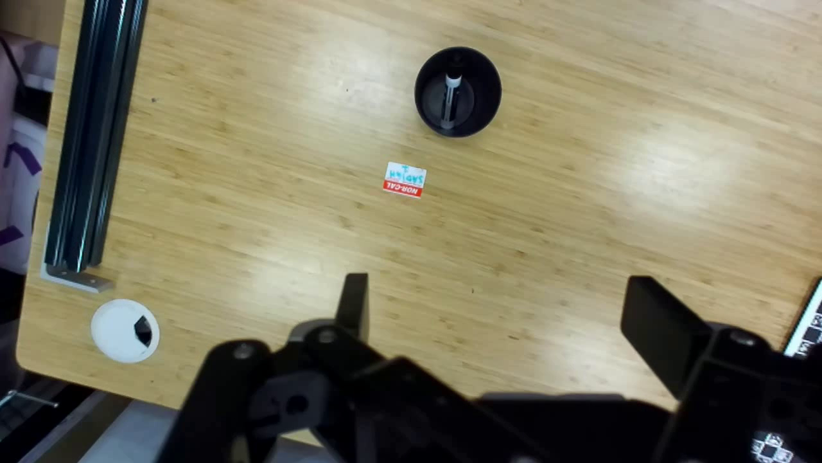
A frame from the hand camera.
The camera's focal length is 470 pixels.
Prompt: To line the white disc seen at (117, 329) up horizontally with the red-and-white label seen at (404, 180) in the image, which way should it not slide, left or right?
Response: left

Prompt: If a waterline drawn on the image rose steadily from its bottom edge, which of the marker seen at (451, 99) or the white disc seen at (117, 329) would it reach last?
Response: the marker

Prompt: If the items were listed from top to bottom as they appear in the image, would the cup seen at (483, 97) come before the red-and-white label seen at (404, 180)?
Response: yes

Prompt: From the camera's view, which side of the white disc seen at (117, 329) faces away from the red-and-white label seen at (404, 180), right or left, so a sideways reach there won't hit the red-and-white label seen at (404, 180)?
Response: left

